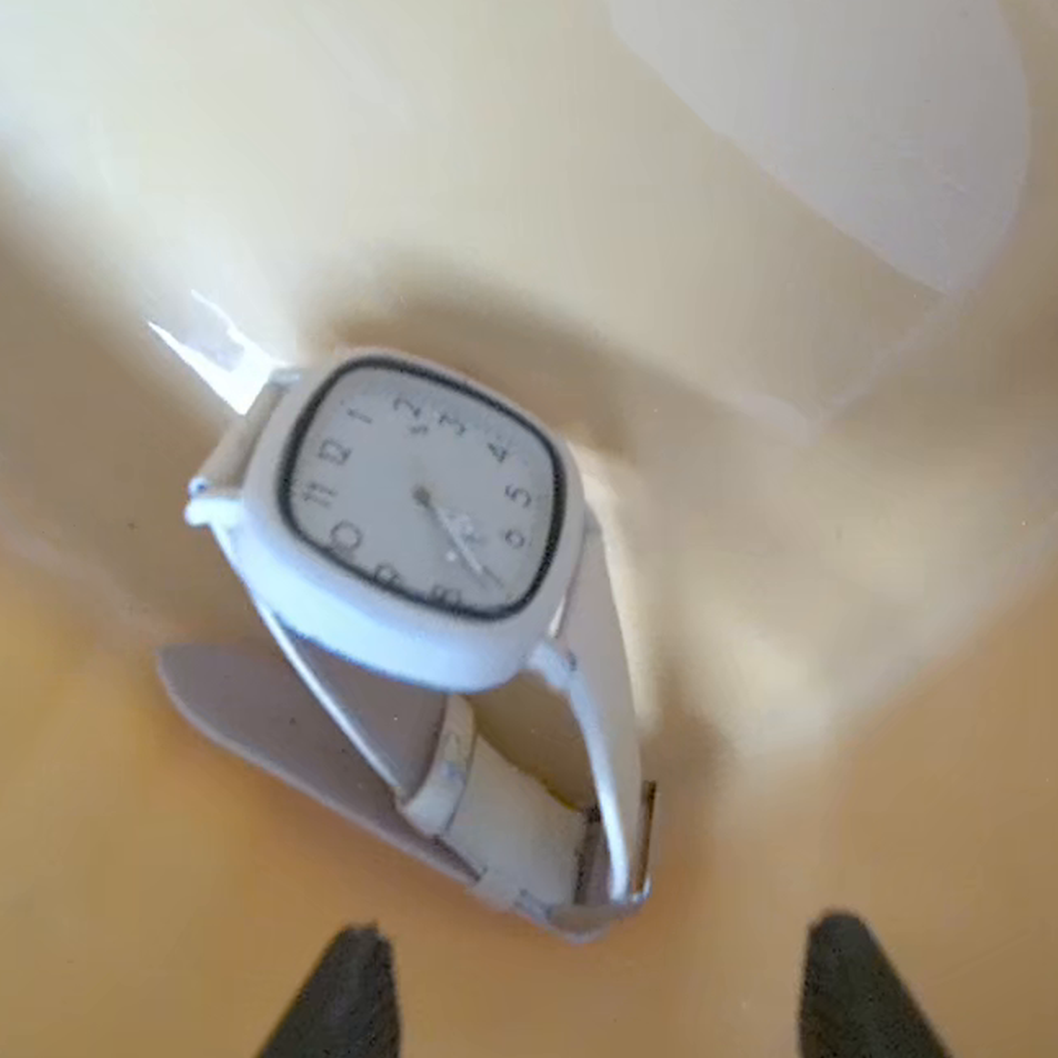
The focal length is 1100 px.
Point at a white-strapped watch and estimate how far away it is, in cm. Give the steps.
Position in the image: (394, 514)
Edge pixels: (198, 474), (637, 732)
Span in pixels = √((637 − 198)² + (732 − 474)²) = 509 px
True span ≈ 5.9 cm
Distance = focal length × true span / span in pixels = 1100 × 5.9 / 509 = 12.8 cm
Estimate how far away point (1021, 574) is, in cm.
14.1
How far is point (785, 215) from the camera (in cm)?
12.7
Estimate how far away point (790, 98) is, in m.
0.122
